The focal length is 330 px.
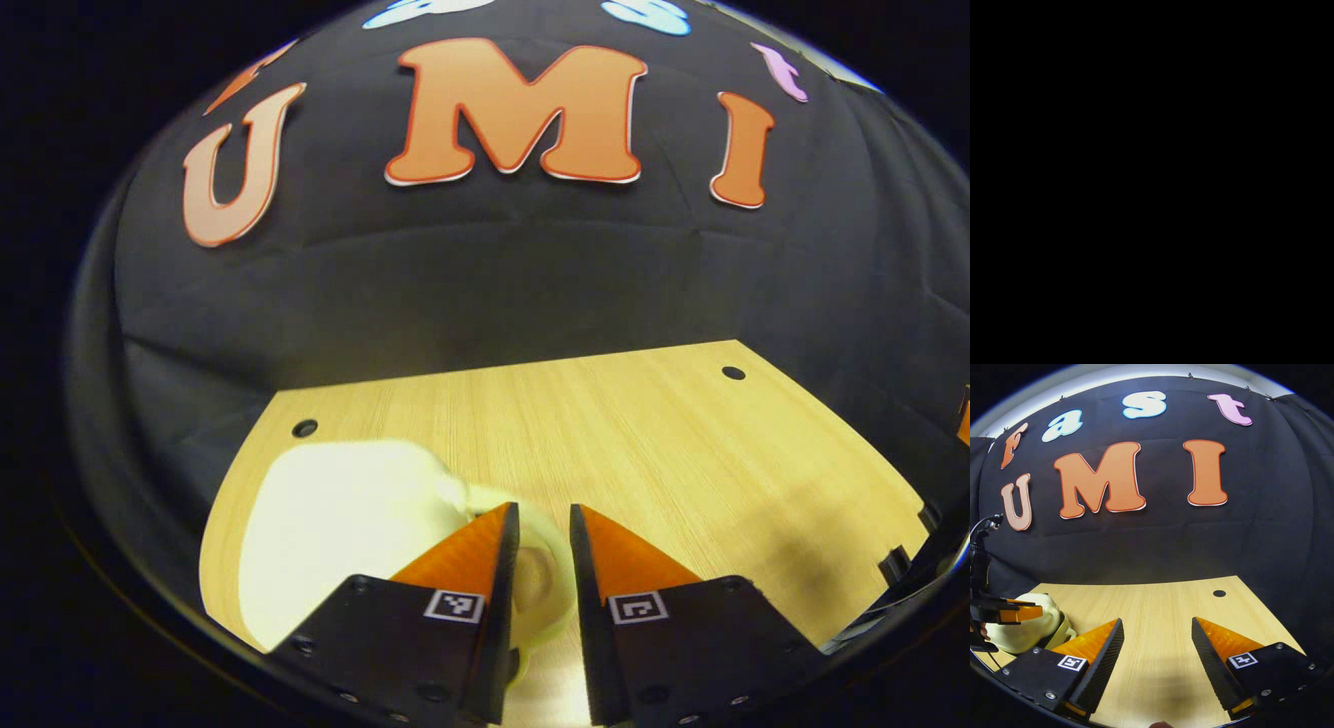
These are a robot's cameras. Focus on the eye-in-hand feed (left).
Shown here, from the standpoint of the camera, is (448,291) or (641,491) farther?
(448,291)

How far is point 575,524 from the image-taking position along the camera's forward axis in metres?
0.115

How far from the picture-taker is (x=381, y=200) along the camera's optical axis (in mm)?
386

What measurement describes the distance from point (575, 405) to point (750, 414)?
1.042 feet

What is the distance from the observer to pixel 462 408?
0.538m

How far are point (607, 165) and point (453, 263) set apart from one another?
29.1 cm

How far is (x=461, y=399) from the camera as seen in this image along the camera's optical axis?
0.558 meters

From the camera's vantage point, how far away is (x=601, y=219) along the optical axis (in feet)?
1.408

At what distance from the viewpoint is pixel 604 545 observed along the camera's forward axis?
0.305ft

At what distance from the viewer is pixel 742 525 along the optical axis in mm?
240

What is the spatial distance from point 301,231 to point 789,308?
1120 mm

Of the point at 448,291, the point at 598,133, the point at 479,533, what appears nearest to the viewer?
the point at 479,533

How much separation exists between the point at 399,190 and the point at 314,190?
0.136 metres

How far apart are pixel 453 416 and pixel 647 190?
527mm

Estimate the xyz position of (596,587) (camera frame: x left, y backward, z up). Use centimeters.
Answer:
(-2.9, -6.8, -7.5)

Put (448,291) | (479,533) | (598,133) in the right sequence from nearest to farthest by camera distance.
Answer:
(479,533), (598,133), (448,291)

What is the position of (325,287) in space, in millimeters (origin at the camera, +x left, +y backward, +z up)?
(267, -468, 141)

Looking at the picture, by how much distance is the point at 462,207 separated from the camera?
0.407 metres

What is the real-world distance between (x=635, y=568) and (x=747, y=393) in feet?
1.892

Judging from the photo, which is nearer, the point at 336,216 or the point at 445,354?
the point at 336,216

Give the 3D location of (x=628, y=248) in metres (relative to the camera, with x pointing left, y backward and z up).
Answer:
(-0.234, -0.468, 0.224)

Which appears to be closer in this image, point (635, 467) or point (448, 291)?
point (635, 467)

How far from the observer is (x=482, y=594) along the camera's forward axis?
0.226 ft
